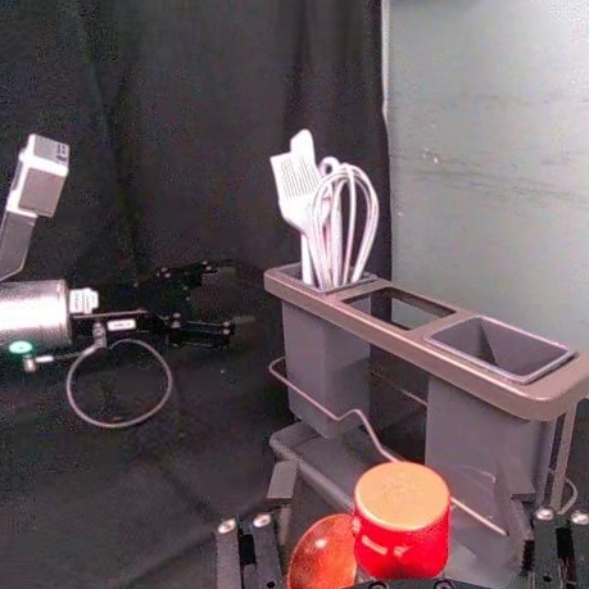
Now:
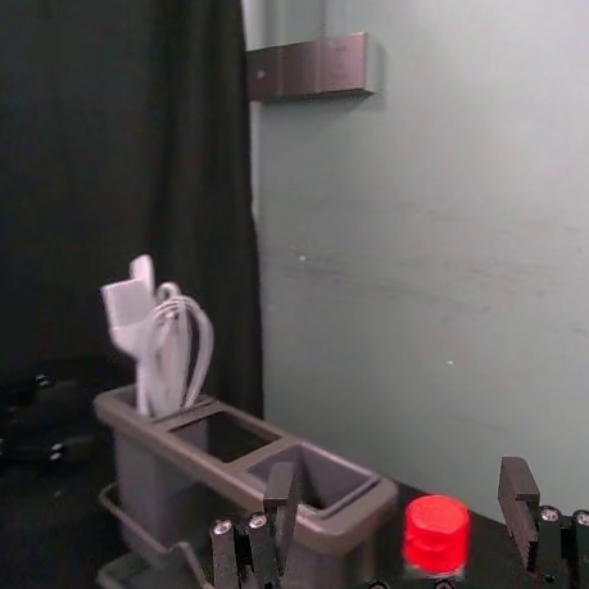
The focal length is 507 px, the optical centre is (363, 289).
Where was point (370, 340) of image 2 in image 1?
[506, 246]
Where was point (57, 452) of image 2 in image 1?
[227, 328]
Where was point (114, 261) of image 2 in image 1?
[253, 164]
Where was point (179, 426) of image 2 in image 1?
[348, 298]
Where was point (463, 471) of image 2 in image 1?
out of view
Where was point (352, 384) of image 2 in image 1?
[484, 292]
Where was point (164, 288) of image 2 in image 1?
[326, 163]
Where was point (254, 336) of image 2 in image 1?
[383, 243]
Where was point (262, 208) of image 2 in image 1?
[392, 109]
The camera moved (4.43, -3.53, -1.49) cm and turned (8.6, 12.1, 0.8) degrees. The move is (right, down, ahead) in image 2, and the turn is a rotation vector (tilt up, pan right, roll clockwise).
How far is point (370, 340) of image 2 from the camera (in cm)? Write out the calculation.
In image 1: (506, 246)
Lens distortion: small
Corrected for the turn = (506, 246) rotated by (-8.6, -12.1, -0.8) degrees = (395, 322)
Shift in x = 395 - 370 = 25 px
Pixels from centre = 395 - 363 = 32 px
Depth = (focal length * move right - pixels from centre * move ahead) / shift = (507 * 4.43 - 32 * (-1.49)) / 25 = (2246.01 - (-47.68)) / 25 = 2293.69 / 25 = 91.7 cm
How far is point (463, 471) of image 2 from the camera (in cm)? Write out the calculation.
In image 1: out of view, so can't triangulate
Estimated depth ≈ 84.4 cm
